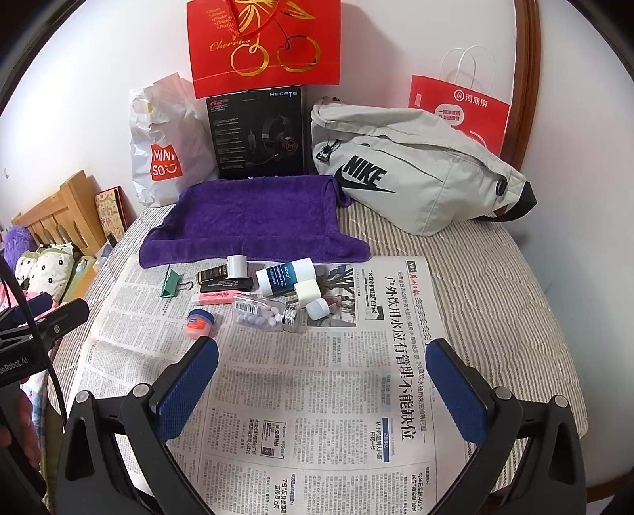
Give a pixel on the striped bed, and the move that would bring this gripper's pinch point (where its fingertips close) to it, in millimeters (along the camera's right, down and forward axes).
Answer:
(495, 285), offset (286, -10, 199)

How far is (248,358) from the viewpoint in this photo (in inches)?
10.16

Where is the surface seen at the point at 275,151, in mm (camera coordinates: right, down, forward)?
(-102, -261, 487)

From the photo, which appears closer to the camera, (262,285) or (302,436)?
(302,436)

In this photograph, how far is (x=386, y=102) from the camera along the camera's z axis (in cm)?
46.5

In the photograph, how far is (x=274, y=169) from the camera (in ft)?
1.701

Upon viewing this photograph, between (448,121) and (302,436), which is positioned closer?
(302,436)

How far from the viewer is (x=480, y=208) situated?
342mm

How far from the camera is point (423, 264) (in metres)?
0.348

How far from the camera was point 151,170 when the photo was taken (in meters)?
0.422

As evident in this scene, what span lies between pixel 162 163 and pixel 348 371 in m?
0.531

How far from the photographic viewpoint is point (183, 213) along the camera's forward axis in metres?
0.448

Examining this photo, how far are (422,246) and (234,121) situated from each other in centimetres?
45.8

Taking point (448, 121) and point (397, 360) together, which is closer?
point (397, 360)

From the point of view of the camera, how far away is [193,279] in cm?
34.5

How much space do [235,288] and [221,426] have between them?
0.598ft

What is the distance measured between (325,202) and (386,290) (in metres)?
0.201

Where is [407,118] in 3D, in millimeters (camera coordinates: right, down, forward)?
(155, -273, 358)
